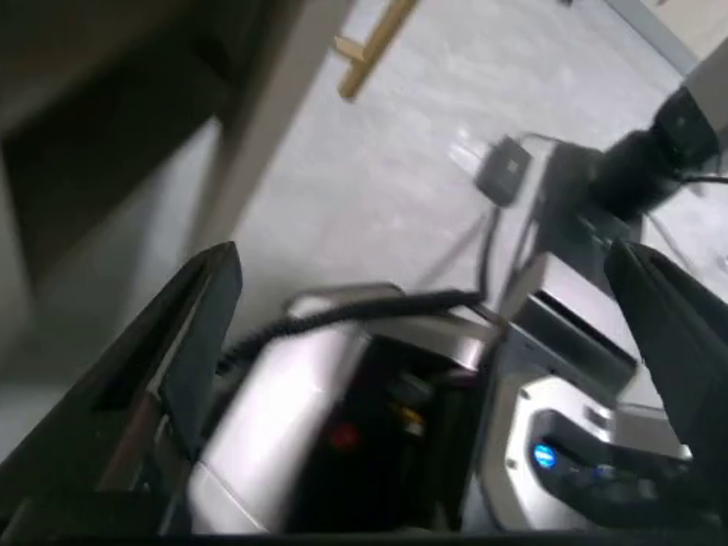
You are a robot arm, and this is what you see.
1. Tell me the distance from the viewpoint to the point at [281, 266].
81.1 cm
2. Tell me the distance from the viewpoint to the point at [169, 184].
76.3 cm
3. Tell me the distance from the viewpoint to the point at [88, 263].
65.8 cm
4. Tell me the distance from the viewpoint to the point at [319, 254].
86.1 cm
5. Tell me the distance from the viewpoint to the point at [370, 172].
99.7 cm
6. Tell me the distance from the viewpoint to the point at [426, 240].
102.3 cm
